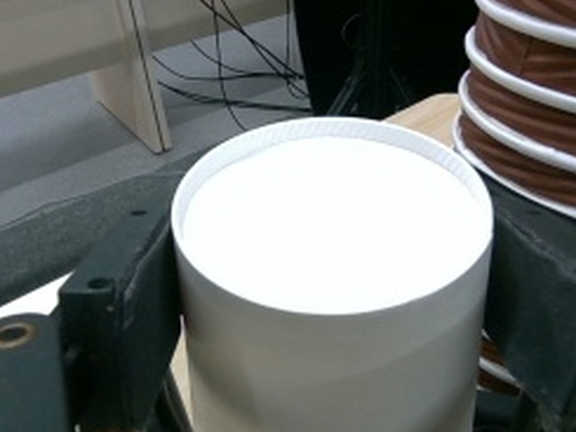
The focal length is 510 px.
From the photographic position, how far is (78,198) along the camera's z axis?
1.506 m

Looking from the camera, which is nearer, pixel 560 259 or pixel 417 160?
pixel 560 259

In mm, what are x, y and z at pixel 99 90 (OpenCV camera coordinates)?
(-684, -459, 1829)

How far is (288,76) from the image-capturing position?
180.8cm

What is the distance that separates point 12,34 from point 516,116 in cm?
137.2

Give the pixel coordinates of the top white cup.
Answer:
(332,221)

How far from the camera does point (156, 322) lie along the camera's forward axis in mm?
82

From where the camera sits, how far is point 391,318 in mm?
73

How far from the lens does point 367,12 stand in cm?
122.9

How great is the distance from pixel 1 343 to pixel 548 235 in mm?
82

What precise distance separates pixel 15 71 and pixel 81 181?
1.262ft

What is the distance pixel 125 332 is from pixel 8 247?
1489mm

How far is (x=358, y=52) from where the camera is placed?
1.317m

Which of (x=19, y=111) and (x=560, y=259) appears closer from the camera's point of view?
(x=560, y=259)

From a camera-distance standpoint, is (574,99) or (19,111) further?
(19,111)

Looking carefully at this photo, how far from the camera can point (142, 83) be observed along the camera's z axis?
57.23 inches

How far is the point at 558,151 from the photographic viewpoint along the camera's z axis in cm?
12.2

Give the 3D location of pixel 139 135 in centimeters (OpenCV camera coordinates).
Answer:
(-48.3, -26.5, 164.7)
